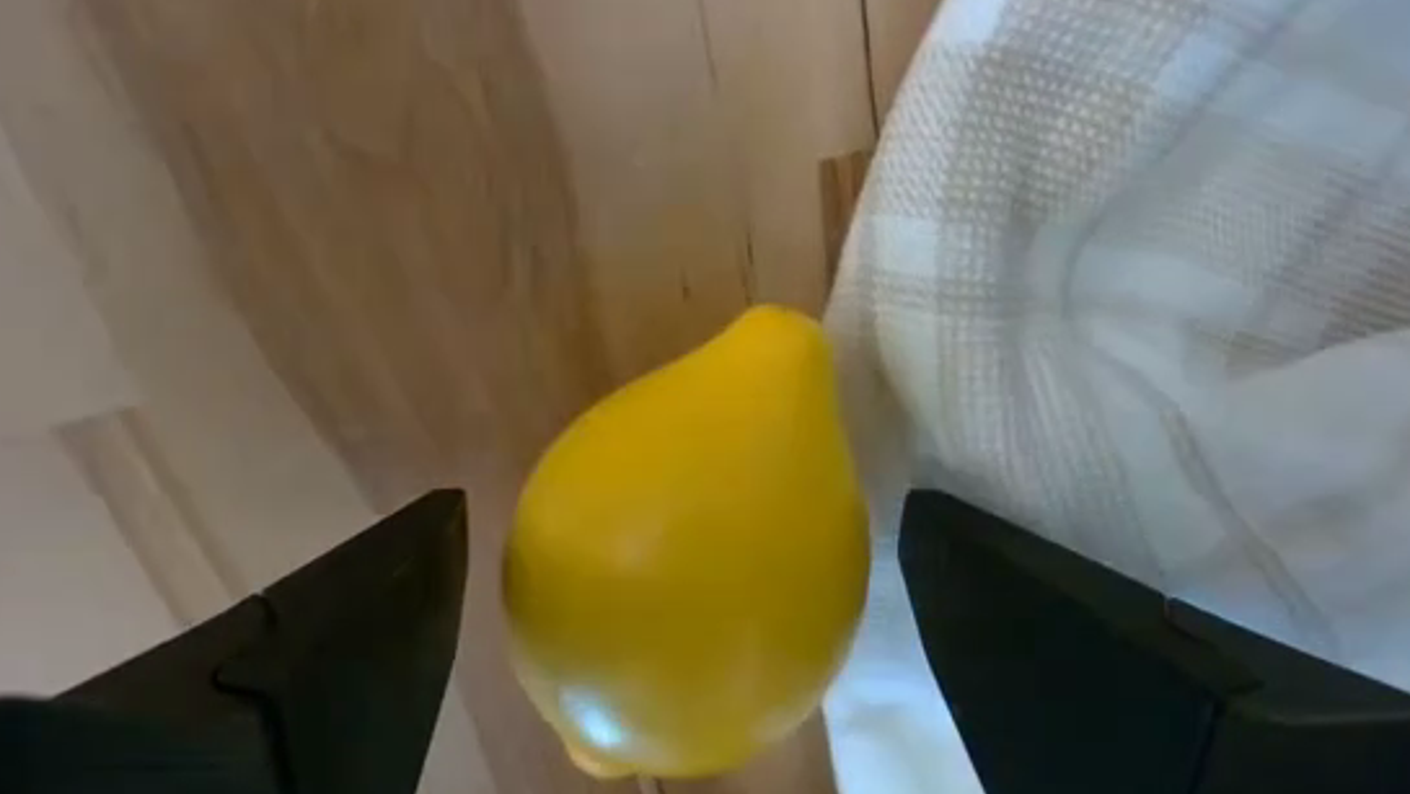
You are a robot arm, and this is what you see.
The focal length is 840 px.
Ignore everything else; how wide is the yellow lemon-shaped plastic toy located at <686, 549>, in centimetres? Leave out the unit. 4.4
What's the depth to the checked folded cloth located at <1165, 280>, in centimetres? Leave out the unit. 10.8
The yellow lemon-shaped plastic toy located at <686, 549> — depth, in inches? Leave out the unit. 3.6
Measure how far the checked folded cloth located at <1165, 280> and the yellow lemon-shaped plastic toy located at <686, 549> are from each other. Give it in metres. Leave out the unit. 0.073
